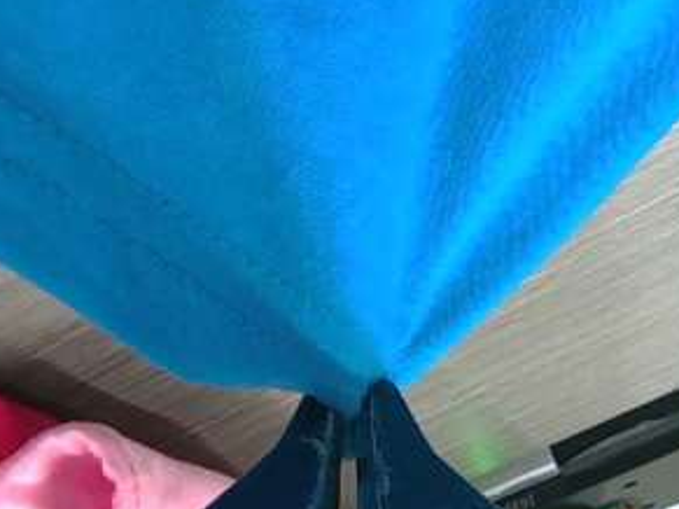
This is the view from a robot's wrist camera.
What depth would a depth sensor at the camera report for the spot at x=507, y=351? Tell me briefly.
25.0 centimetres from the camera.
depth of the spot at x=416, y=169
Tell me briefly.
About 14.3 centimetres.
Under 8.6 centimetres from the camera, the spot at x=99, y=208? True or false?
False
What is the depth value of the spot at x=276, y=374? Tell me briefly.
Roughly 14.9 centimetres.
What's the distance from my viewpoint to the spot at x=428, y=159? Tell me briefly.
14.3 centimetres or so.
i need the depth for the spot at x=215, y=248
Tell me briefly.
That's 14.4 centimetres.
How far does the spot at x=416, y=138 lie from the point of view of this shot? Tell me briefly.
It's roughly 14.0 centimetres from the lens.
